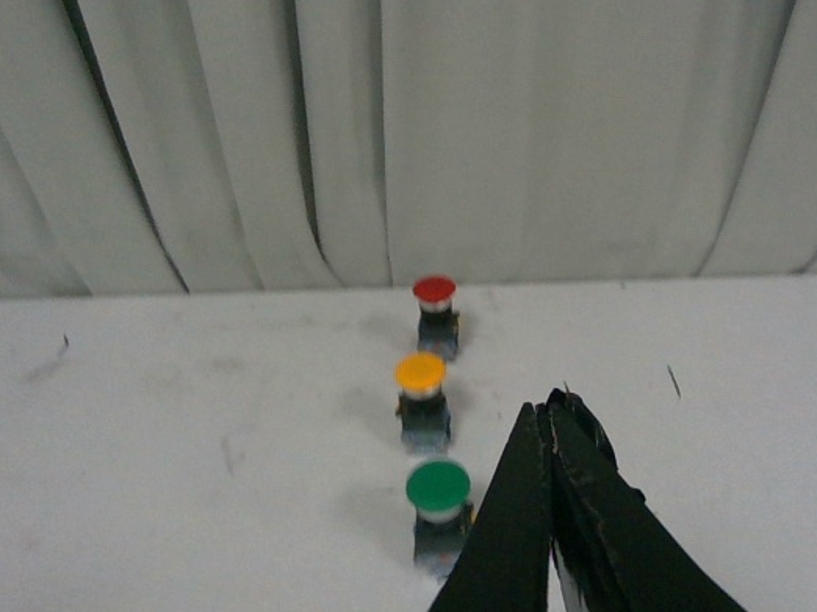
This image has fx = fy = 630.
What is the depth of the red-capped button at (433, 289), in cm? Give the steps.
Real span: about 3.6 cm
Edges: (413, 289), (454, 289)
Span in the image = 454 - 413 = 41 px
Depth = focal length * real span / span in the image = 630 * 3.6 / 41 = 55.3 cm
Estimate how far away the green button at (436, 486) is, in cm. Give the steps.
Real span: about 3.7 cm
Edges: (407, 486), (470, 486)
Span in the image = 470 - 407 = 63 px
Depth = focal length * real span / span in the image = 630 * 3.7 / 63 = 37.0 cm
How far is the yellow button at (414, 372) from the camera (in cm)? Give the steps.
Real span: about 3.6 cm
Edges: (395, 372), (445, 372)
Span in the image = 445 - 395 = 50 px
Depth = focal length * real span / span in the image = 630 * 3.6 / 50 = 45.4 cm
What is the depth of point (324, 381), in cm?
56.2
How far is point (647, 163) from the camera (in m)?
0.58
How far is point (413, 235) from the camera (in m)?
0.64
